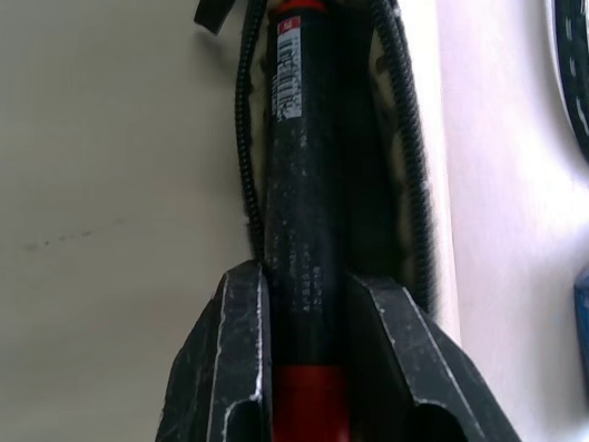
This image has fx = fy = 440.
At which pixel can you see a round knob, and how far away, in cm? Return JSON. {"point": null, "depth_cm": null}
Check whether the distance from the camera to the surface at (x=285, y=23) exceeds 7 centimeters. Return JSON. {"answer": true}
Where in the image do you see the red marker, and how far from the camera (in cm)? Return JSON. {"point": [301, 185], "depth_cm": 9.9}
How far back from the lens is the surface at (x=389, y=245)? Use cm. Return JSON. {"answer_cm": 10.2}
